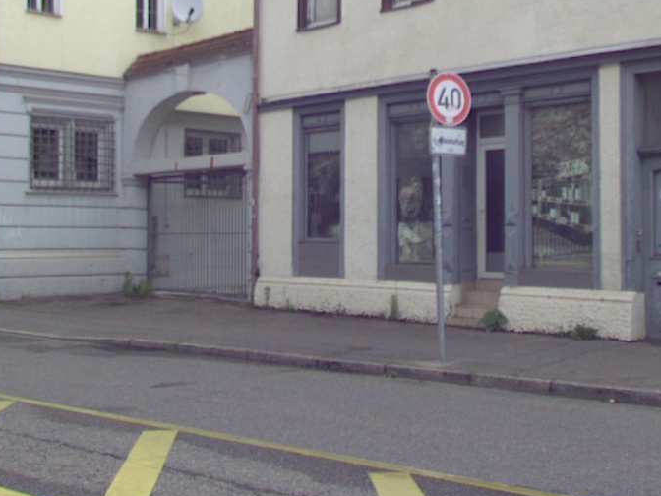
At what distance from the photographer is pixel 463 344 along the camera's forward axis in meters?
12.5

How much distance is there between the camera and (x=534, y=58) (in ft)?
44.1

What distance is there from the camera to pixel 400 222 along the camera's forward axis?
50.9 feet

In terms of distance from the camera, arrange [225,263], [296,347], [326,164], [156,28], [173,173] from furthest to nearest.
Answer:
1. [225,263]
2. [156,28]
3. [173,173]
4. [326,164]
5. [296,347]

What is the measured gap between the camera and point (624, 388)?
9.37 metres

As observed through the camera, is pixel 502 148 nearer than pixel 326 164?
Yes

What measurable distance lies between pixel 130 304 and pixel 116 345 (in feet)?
19.0

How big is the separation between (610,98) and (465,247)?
321 centimetres

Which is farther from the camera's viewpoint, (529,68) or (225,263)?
(225,263)

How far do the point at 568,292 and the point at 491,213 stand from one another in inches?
86.0

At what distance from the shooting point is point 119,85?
20.8m

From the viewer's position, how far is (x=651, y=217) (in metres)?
12.6

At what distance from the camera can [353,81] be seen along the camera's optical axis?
15.9 metres

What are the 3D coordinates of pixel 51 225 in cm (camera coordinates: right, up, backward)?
(-568, 44, -1983)

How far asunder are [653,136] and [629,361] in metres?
3.51

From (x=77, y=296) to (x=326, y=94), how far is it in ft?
23.7

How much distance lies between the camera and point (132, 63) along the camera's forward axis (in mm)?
20855

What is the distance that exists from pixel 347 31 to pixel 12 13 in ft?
23.9

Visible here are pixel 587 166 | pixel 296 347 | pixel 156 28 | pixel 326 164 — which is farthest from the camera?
pixel 156 28

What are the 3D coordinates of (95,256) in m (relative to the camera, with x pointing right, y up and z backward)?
(-4.95, -0.17, -20.51)

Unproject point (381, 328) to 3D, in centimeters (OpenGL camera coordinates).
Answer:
(73, -114, -1450)

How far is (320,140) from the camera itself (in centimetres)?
1672

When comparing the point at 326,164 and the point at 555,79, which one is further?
the point at 326,164
